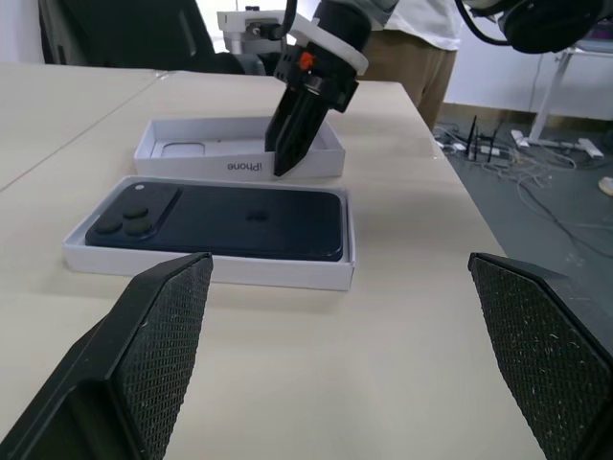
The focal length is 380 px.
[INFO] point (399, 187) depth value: 13.3 inches
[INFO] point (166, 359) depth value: 2.8 inches
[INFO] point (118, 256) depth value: 8.7 inches
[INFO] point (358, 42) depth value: 11.2 inches
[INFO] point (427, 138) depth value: 17.6 inches
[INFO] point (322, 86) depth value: 11.3 inches
